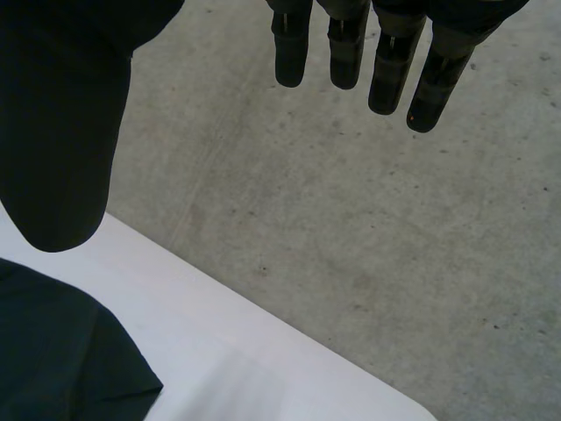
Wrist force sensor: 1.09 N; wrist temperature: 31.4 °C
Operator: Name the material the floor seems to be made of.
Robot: Concrete
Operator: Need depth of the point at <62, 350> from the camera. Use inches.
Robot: 12.2
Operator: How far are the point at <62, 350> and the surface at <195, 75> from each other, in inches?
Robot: 22.6
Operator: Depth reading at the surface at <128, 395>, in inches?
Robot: 14.9
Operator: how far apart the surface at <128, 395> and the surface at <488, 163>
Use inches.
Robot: 25.7
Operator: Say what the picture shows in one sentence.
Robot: The picture shows a black robotic hand above a white surface with a dark, cloth-like item on it, next to a grey floor.
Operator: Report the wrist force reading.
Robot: The wrist force sensor reads 1.09 N.
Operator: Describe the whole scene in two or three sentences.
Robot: Black robotic fingers reach in from the top of the view, and a rounded black part hangs down at the upper left. Below them is a smooth white surface with a dark, fabric-like item at the lower left. Beyond the white surface's edge is a speckled grey floor.
